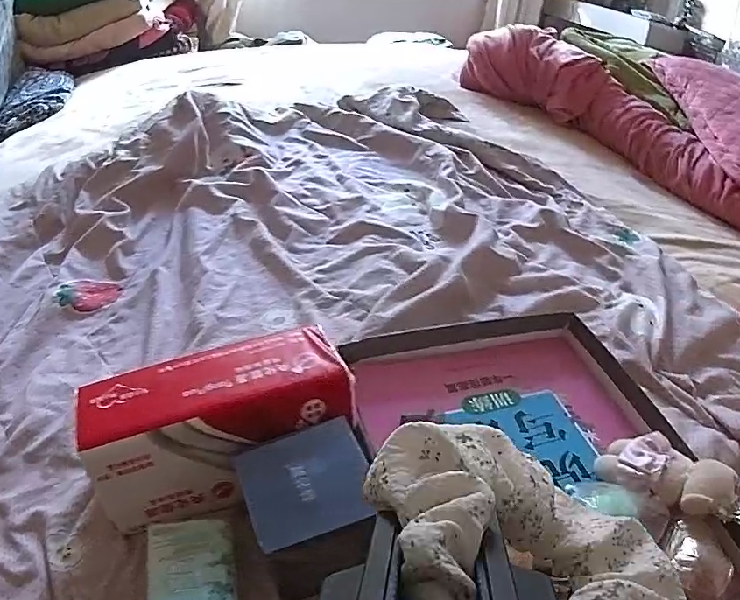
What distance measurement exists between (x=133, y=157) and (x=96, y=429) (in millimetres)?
524

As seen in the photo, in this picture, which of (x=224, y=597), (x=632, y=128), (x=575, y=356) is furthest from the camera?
(x=632, y=128)

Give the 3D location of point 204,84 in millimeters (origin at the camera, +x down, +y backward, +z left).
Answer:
(-559, -1256, 429)

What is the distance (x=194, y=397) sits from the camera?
0.308 m

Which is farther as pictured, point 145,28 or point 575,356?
point 145,28

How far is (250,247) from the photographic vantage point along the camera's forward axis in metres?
0.596

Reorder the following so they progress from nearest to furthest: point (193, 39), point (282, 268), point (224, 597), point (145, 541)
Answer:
point (224, 597)
point (145, 541)
point (282, 268)
point (193, 39)

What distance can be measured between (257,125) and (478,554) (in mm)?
883

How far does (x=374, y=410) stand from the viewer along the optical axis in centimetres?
39.4

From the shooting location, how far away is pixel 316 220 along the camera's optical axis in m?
0.650

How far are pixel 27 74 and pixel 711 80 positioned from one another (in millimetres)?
1845

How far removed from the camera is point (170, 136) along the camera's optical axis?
2.355 ft

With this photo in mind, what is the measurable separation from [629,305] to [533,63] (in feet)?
2.677

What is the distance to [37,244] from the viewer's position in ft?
1.961

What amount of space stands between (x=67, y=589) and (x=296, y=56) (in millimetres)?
1539

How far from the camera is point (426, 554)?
91 mm

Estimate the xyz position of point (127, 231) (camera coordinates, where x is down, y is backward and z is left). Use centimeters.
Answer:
(-9.3, -61.5, 29.9)

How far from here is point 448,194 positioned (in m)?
0.713

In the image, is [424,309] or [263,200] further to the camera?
[263,200]

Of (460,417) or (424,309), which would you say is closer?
(460,417)

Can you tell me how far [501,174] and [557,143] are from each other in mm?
269

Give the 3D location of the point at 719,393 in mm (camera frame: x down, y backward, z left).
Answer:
(79, -430, -332)

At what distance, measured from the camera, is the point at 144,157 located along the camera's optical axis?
0.697 metres
